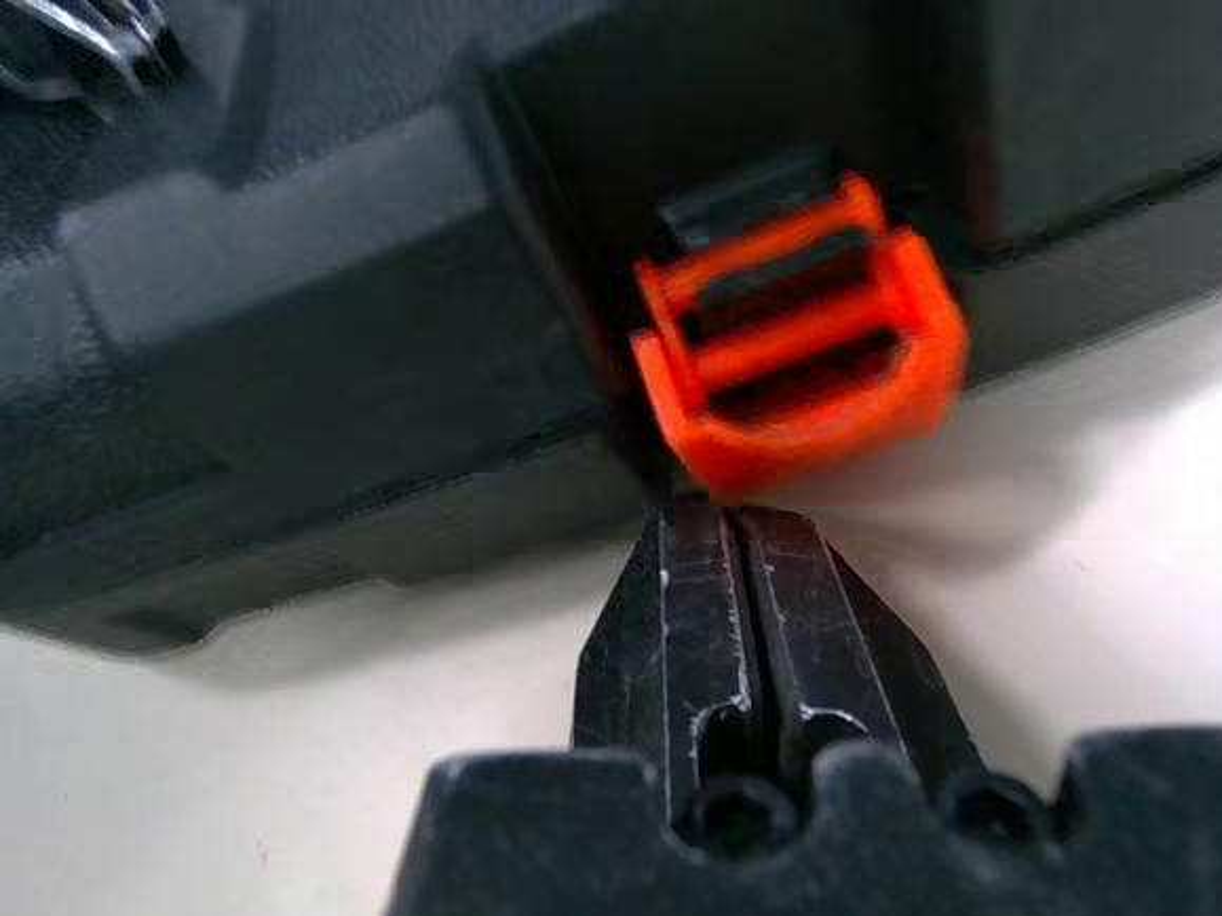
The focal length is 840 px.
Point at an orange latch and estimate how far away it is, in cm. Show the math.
Position in the image: (805, 347)
Edge pixels: (652, 401), (943, 281)
Span in pixels = √((943 - 652)² + (401 - 281)²) = 315 px
Physical span ≈ 2.8 cm
Depth = focal length · physical span / span in pixels = 840 · 2.8 / 315 = 7.5 cm
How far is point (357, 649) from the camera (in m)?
0.112
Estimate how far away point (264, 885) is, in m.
0.099
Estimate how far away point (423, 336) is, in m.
0.069
